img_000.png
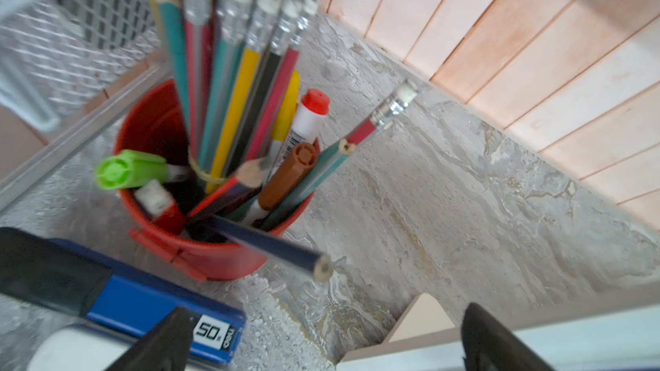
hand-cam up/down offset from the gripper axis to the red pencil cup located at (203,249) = up: 0.5 cm
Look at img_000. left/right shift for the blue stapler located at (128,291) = left: 11.1 cm
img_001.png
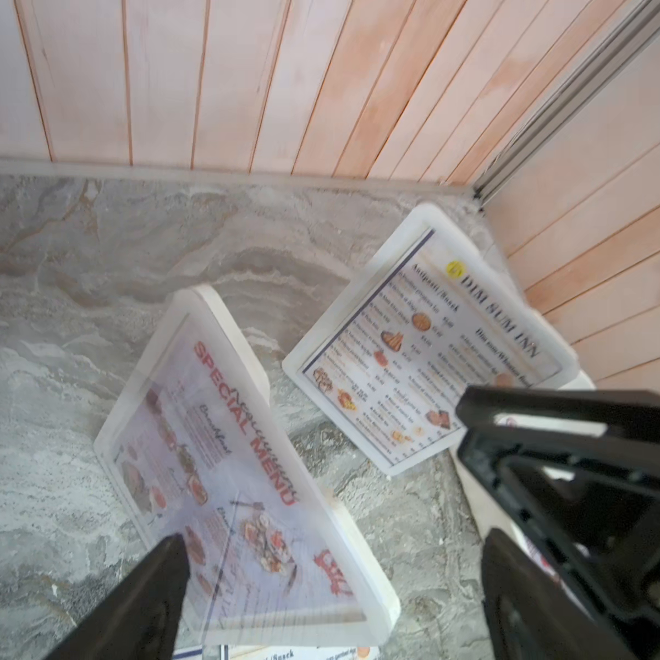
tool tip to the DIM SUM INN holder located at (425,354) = 23.4 cm
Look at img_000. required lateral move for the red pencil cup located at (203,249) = left
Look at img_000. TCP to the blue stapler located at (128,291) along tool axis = 4.6 cm
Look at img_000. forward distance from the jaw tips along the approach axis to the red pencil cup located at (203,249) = 2.5 cm
